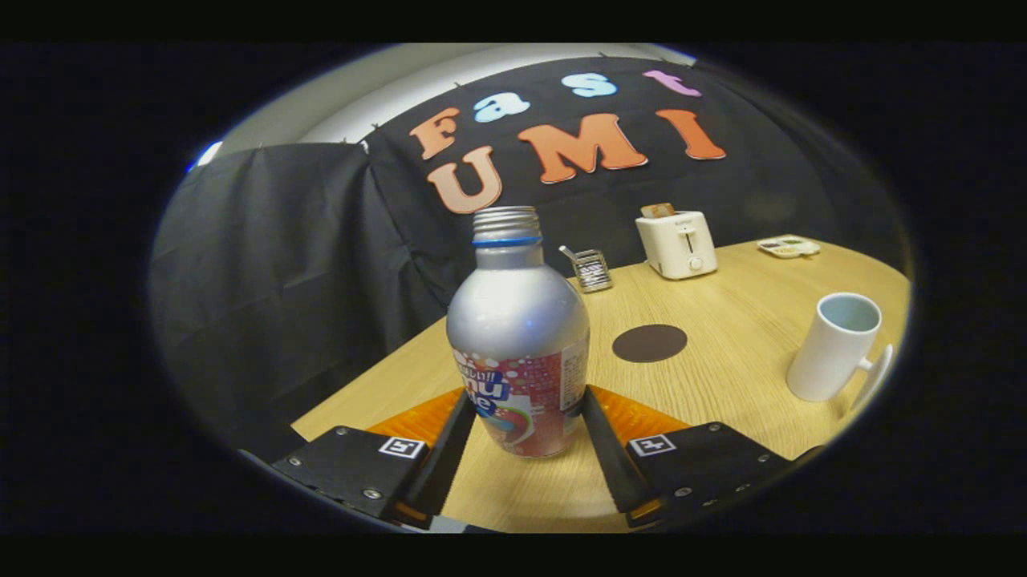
Operator: What gripper opening do I need for the silver bottle located at (517, 320) in centimetres?
Robot: 6.2 cm
Operator: Which sits in front relative to the camera, the small metal holder located at (591, 268) or the white toaster located at (678, 244)?
Robot: the white toaster
Operator: The wooden table located at (722, 385) vs the silver bottle located at (517, 320), which is nearer the lens?
Robot: the silver bottle
Operator: What's the range from the camera to the dark round coaster located at (651, 343) in centimetres?
Robot: 29.3 cm
